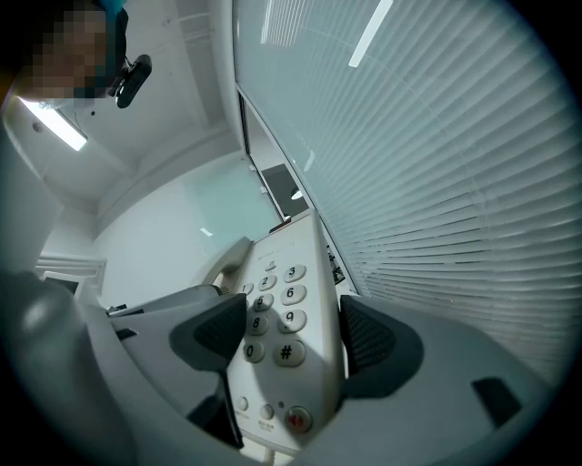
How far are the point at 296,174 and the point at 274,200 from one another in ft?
3.14

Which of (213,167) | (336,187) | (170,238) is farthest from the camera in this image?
(213,167)

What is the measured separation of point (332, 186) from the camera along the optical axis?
51.2cm

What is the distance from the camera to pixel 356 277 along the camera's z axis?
0.64 m

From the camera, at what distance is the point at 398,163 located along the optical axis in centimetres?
24.6

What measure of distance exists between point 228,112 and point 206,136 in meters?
0.65

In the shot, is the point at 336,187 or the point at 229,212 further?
the point at 229,212

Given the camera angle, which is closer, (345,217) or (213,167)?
(345,217)

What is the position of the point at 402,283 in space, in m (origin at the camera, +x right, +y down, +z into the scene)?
(0.371, 0.183, 0.372)

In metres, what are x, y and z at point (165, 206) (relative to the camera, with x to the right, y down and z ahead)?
(-1.629, -0.298, 1.387)

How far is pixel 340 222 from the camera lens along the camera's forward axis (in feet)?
1.88

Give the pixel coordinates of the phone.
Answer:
[282, 337]

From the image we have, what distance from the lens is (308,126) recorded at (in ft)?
1.46

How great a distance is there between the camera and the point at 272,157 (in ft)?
6.56

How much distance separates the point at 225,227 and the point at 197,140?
5.576 ft

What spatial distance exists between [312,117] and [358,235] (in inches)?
18.37

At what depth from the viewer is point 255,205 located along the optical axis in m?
1.58

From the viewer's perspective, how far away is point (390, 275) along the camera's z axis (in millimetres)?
415
